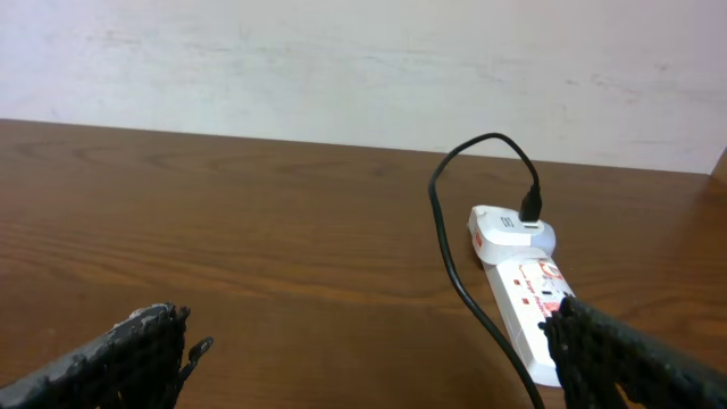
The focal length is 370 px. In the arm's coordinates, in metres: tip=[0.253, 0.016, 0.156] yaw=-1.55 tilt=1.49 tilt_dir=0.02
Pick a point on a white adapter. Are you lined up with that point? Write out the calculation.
White adapter: pixel (514, 243)
Going straight down, the gripper lands: below the picture
Gap right in the picture ≈ 0.140 m
Gap up in the picture ≈ 0.204 m
Picture right, in the arm's axes = (cos(yaw), sin(yaw)) = (cos(-1.55), sin(-1.55)) = (0.021, -1.000)
Picture up, in the arm's axes = (-sin(yaw), cos(yaw)) = (1.000, 0.021)
Move = gap right × picture right + gap up × picture up = 0.140 × (0.021, -1.000) + 0.204 × (1.000, 0.021) = (0.207, -0.136) m
New position = tip + move = (0.253, 0.016) + (0.207, -0.136) = (0.460, -0.120) m
Distance to move = √(0.207² + (-0.136)²) = 0.248 m
Lined up (within 0.02 m)? 0.248 ≥ 0.02, so no
